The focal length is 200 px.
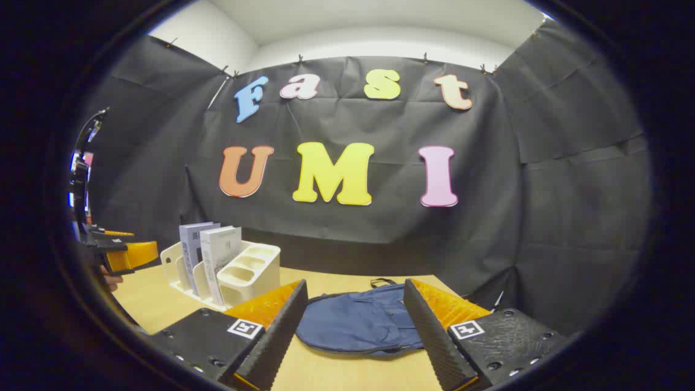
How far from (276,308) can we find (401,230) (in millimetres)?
753

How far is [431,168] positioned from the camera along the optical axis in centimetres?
79.3

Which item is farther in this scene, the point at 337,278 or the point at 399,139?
the point at 399,139

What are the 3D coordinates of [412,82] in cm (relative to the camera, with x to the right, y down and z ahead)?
(35.2, -72.3, 88.3)

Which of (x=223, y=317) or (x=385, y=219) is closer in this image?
(x=223, y=317)

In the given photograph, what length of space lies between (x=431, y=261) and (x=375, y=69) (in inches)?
47.89

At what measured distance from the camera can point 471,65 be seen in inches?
32.34

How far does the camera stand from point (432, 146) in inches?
31.82

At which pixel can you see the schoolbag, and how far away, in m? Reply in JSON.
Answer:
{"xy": [357, 325], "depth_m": 0.340}

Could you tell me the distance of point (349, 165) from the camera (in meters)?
0.854

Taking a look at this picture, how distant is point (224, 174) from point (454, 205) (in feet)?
3.715

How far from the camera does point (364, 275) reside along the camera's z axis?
0.800 m

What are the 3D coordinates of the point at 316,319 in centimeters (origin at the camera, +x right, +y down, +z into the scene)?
(-7.6, 32.3, 36.3)

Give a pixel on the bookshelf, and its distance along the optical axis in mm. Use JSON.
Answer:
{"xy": [235, 270], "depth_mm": 395}

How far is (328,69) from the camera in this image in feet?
3.083

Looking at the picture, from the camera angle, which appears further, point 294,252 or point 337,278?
point 294,252

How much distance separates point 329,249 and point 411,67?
123.6 centimetres

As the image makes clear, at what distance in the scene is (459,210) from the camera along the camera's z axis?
0.762m

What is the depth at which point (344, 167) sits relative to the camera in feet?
2.805
